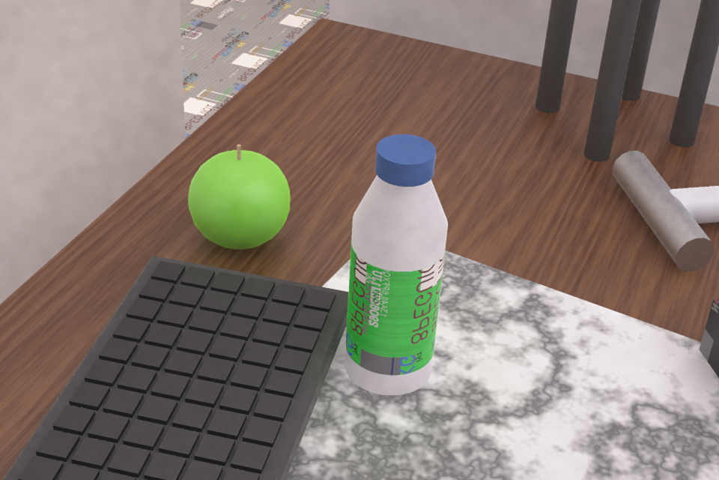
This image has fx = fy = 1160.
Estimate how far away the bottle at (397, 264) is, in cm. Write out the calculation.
Actual span: about 4.9 cm
Endpoints: (351, 260), (442, 269)
Apparent span = sqrt((442 - 351)^2 + (269 - 260)^2) = 91 px
Depth = focal length * actual span / apparent span = 1160 * 4.9 / 91 = 62.5 cm
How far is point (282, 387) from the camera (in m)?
0.62
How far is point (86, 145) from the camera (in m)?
1.03
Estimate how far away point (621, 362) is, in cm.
67.9
